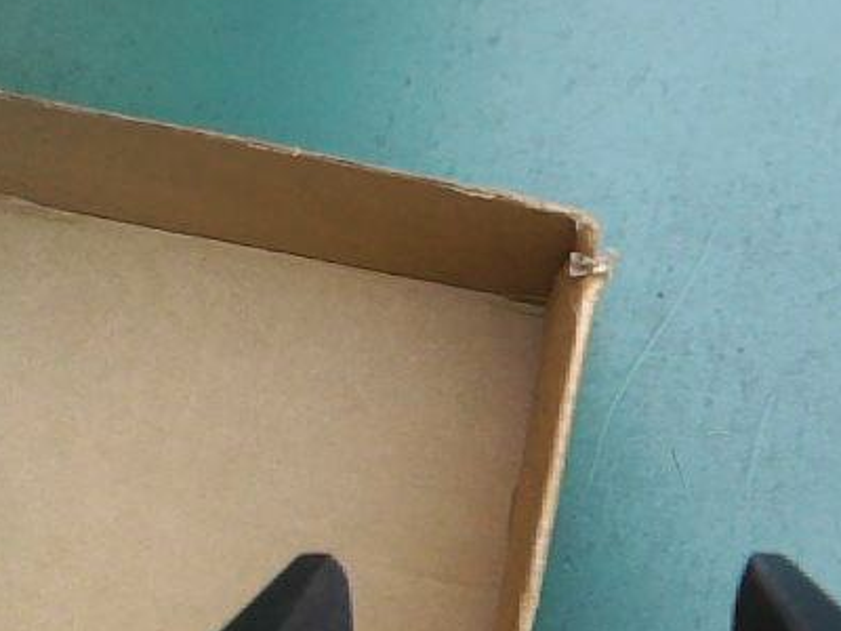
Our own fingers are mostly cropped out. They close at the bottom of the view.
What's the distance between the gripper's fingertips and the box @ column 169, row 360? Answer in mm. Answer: The gap between the jaw tips and the box @ column 169, row 360 is about 242 millimetres.
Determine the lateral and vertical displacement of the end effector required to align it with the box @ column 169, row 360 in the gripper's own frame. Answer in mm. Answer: The sideways and vertical offset from the gripper's axis to the box @ column 169, row 360 is 115 millimetres to the left and 46 millimetres down.
